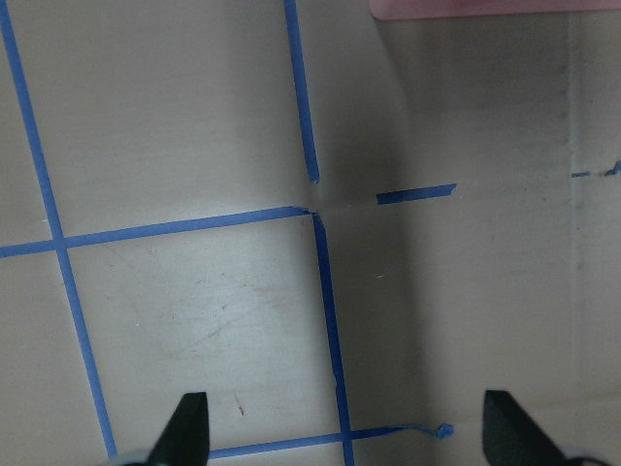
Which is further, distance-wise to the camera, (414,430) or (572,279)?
(414,430)

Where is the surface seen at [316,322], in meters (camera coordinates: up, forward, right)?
(-0.086, 0.441, 0.004)

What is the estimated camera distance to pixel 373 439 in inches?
18.48

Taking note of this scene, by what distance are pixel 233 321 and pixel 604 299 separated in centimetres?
36.8

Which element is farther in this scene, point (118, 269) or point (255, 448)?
point (255, 448)

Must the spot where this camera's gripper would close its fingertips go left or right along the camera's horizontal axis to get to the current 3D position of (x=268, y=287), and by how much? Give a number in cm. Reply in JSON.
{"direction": "left", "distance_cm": 5.5}

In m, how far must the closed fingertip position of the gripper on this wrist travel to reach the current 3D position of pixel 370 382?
0.313

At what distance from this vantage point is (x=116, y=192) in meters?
0.410

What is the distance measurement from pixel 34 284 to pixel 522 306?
0.471 m

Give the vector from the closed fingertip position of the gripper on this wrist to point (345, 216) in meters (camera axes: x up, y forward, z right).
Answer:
(0.074, 0.260, 0.018)

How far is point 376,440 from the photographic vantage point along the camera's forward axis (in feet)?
1.541

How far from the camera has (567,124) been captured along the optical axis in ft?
1.341

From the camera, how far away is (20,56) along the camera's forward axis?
15.10 inches

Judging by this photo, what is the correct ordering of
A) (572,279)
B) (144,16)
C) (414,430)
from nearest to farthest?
1. (144,16)
2. (572,279)
3. (414,430)

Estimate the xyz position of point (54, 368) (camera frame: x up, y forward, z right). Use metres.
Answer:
(-0.132, 0.443, -0.255)

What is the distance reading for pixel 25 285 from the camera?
1.395 feet

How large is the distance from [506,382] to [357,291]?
0.601 ft

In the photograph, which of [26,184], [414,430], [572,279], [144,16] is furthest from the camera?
[414,430]

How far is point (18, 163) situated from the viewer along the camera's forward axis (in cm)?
40.2

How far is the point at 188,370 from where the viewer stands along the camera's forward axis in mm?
448

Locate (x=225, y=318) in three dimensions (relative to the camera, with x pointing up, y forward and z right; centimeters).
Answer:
(-8.2, 43.8, -8.5)

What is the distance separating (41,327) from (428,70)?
0.435m

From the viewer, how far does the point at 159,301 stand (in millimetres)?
432

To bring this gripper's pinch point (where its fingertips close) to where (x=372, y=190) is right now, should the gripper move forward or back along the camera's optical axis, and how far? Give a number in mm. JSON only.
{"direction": "forward", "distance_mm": 256}

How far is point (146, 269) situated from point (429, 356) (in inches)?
11.42

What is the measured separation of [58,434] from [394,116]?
0.458 meters
